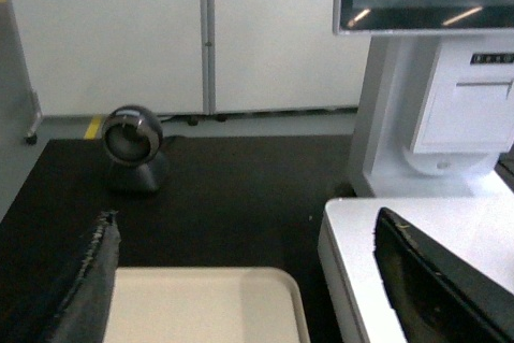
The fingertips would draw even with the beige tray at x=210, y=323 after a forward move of 22.7 cm.
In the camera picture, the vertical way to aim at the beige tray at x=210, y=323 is down.
